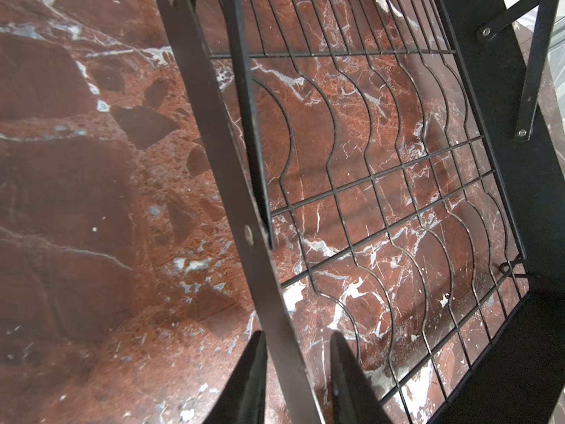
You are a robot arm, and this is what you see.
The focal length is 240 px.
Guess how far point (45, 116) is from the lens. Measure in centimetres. About 12.7cm.
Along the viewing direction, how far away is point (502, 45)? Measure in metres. About 0.206m.
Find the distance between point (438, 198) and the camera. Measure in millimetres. About 231mm.
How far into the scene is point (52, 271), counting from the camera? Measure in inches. About 4.7in.
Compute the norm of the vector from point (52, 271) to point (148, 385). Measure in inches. About 2.7in.
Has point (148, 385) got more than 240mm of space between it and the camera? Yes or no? No.
